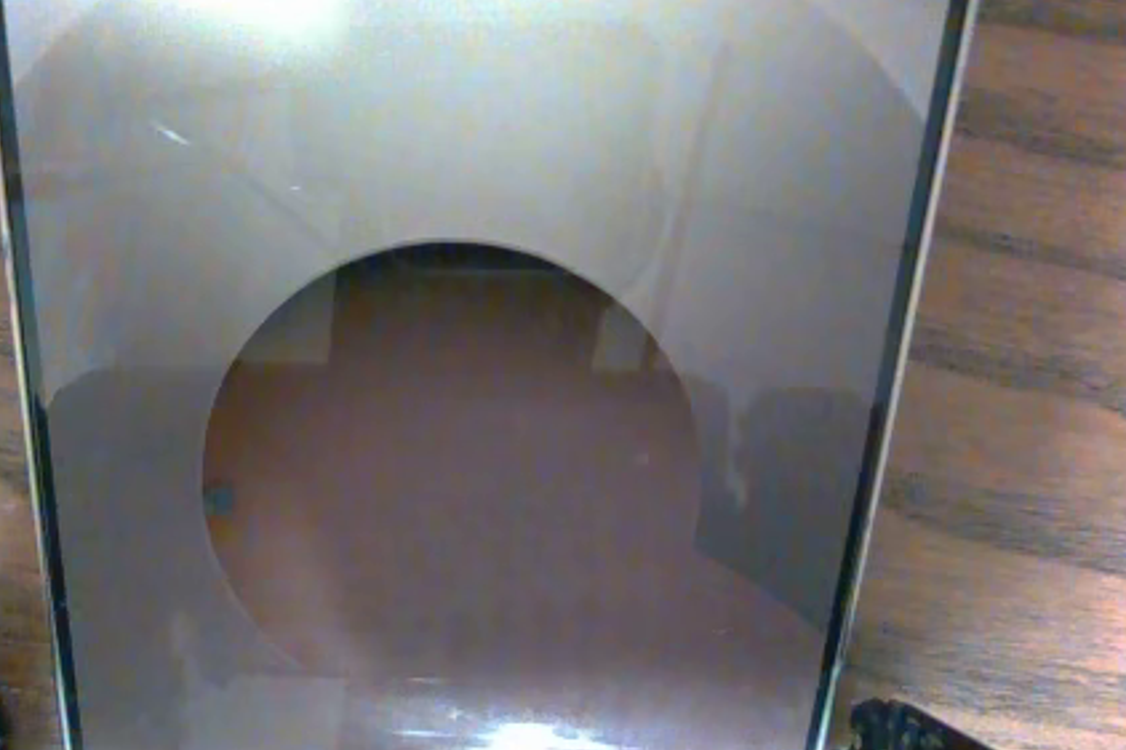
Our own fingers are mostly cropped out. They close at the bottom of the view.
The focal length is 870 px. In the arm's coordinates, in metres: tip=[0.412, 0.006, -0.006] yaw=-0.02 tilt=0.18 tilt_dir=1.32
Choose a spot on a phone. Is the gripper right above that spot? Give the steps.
Phone: pixel (468, 222)
Going straight down, the gripper lands at: (432, 746)
Gap right in the image ~ 0.003 m
Gap up in the image ~ 0.056 m
Image right, in the arm's axes = (cos(yaw), sin(yaw)) = (cos(-0.02), sin(-0.02)) = (1.000, -0.020)
Image up, in the arm's axes = (-sin(yaw), cos(yaw)) = (0.020, 1.000)
Move = gap right * image right + gap up * image up = 0.003 * (1.000, -0.020) + 0.056 * (0.020, 1.000) = (0.004, 0.056) m
New position = tip + move = (0.412, 0.006) + (0.004, 0.056) = (0.416, 0.062) m
Distance to move = sqrt(0.004**2 + 0.056**2) = 0.056 m
Lined up (within 0.02 m)? 0.056 >= 0.02, so no
